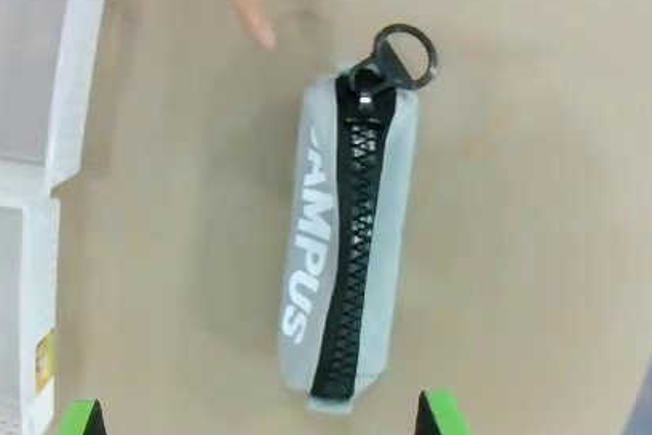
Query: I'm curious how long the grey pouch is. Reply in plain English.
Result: Estimated 9.2 in.
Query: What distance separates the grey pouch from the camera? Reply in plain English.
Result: Around 12.3 in.
